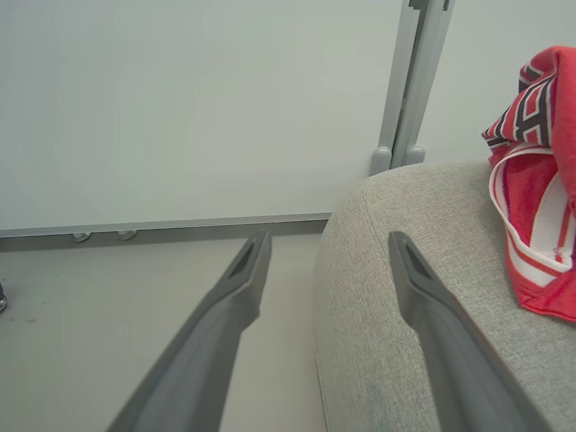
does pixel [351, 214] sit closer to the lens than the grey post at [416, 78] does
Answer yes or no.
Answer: yes
